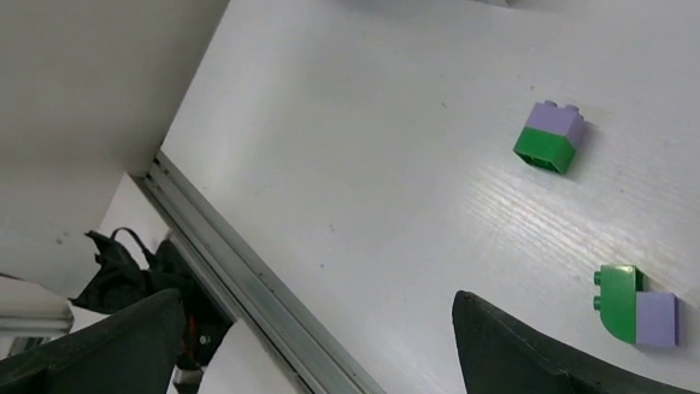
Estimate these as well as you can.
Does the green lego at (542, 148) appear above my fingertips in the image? yes
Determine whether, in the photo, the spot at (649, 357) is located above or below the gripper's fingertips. below
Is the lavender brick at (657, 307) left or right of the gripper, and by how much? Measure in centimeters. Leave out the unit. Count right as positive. 19.4
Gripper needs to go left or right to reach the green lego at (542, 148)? right
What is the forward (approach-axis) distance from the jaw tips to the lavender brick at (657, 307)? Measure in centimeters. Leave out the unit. 6.6
